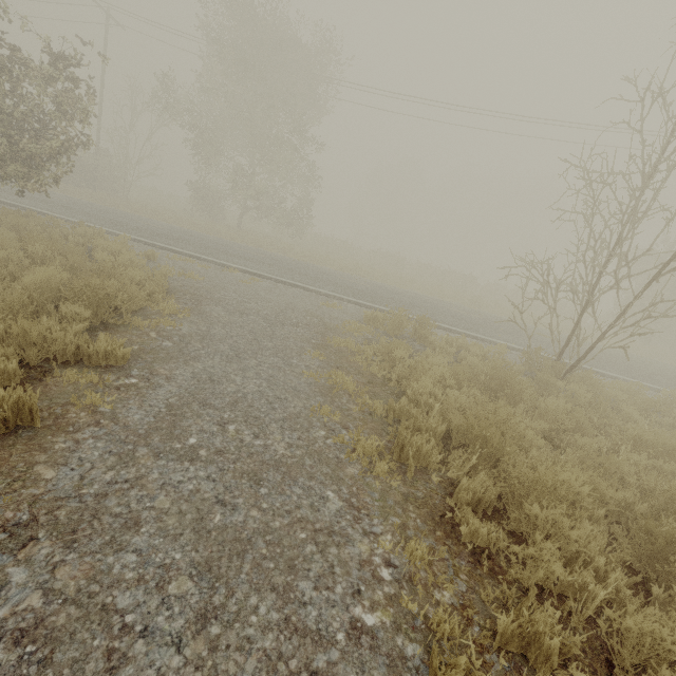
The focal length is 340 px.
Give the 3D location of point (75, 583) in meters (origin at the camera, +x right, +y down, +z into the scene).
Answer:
(-1.63, 1.52, 2.09)

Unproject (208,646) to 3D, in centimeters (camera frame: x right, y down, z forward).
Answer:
(-75, 180, 197)

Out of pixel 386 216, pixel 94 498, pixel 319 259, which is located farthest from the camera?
pixel 386 216

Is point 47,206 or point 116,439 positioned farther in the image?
point 47,206

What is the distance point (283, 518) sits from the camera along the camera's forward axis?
2.94 metres

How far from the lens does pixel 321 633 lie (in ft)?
7.14

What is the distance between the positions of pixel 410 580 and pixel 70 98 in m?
14.8

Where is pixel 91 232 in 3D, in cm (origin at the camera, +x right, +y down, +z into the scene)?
(-719, -306, 985)

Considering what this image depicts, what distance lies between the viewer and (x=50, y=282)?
5441mm

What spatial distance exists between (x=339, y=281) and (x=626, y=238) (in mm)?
9293

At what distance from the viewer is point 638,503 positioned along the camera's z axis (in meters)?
4.12

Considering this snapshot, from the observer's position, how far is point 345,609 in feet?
7.72

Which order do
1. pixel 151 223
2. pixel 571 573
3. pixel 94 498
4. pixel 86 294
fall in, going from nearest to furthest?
pixel 94 498, pixel 571 573, pixel 86 294, pixel 151 223

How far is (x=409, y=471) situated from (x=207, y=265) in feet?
32.2

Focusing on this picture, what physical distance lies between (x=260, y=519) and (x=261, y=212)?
87.7ft

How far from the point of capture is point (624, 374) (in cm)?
1117

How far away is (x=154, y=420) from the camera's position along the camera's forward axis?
370 centimetres

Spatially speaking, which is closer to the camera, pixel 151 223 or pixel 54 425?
pixel 54 425

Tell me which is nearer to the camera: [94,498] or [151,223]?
[94,498]
